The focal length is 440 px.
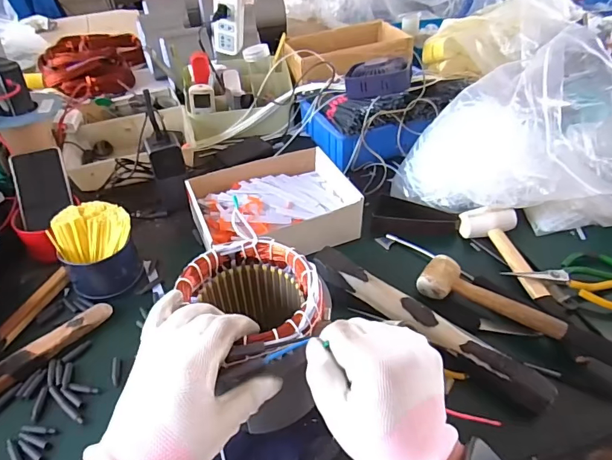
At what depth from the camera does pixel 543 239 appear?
28.24 inches

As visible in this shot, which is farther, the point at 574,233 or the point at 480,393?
the point at 574,233

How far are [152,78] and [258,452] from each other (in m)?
1.106

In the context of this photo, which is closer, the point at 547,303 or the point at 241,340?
the point at 241,340

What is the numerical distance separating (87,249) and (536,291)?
0.629 m

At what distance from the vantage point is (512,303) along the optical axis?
56.5 cm

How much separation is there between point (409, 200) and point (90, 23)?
149.1 cm

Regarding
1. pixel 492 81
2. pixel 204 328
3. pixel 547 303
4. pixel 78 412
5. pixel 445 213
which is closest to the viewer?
pixel 204 328

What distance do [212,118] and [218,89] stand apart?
72 millimetres

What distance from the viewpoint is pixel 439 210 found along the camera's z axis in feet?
2.392

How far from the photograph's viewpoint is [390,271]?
0.668 m

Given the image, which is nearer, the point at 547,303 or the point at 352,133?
the point at 547,303

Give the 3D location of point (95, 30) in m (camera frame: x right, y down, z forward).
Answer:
(-0.792, -0.750, 1.617)

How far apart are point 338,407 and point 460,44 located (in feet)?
2.969

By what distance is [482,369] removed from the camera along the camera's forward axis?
1.665 ft

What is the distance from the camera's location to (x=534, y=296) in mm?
602

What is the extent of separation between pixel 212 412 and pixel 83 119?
828 millimetres

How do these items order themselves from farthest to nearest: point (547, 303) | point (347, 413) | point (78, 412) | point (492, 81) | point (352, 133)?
1. point (352, 133)
2. point (492, 81)
3. point (547, 303)
4. point (78, 412)
5. point (347, 413)

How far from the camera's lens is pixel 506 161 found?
64.9 centimetres

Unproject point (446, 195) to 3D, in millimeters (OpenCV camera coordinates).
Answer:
(229, -57, 718)

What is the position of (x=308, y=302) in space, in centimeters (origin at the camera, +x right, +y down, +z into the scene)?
(0.2, 6.5, 38.8)

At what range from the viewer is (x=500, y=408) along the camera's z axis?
494 mm

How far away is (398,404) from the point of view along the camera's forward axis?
0.290 m
